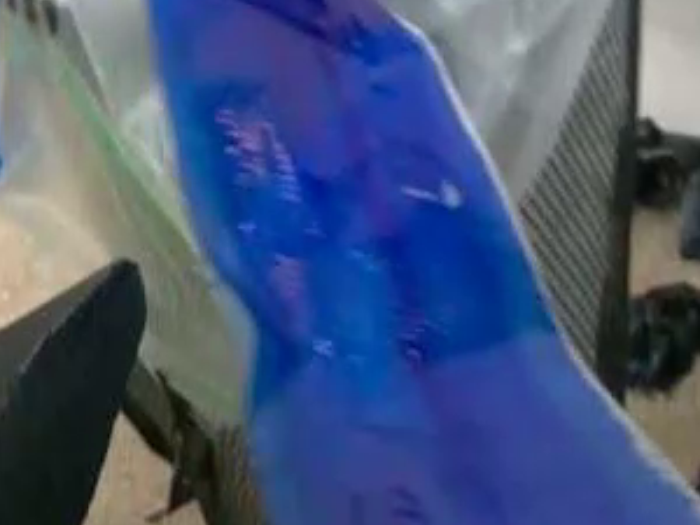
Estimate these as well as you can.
Tell me how far into the scene the spot at (659, 178) sits, measured from the camera.
A) 95 centimeters
B) 36 centimeters
C) 59 centimeters
D) 23 centimeters
C
Tell me how far into the scene the spot at (152, 507) sits, measured from the camera.
A) 24 centimeters
B) 50 centimeters
B
Tell me how far into the scene the spot at (12, 295) sits, measured from the camera.
A) 36 centimeters
B) 77 centimeters
C) 17 centimeters
D) 164 centimeters
B
Tell me how far into the scene the spot at (652, 185) sits, measured from the camera.
A) 117 centimeters
B) 164 centimeters
C) 83 centimeters
D) 59 centimeters
D
In three-dimensional space, how far apart are the spot at (152, 507) and the spot at (12, 295)?
A) 35 centimeters
B) 53 centimeters
A
